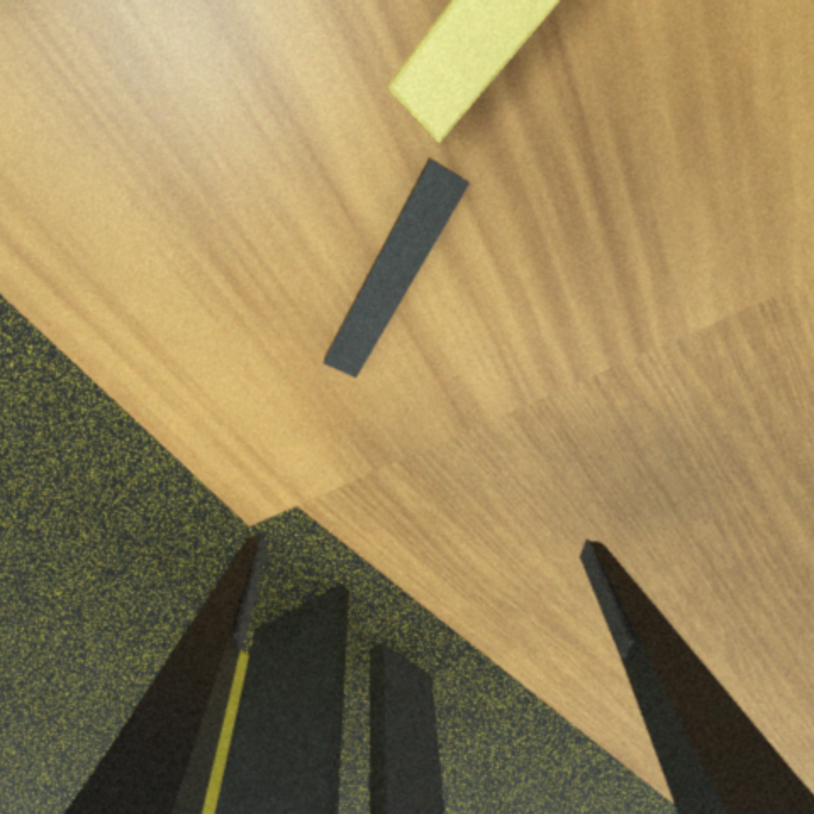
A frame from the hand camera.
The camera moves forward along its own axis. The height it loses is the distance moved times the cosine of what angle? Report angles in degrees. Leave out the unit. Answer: 35
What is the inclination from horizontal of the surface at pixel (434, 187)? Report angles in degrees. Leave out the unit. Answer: 0
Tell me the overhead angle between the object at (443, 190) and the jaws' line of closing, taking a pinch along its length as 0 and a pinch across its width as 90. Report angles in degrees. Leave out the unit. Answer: 62
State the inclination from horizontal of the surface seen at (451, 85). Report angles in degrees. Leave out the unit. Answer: 0
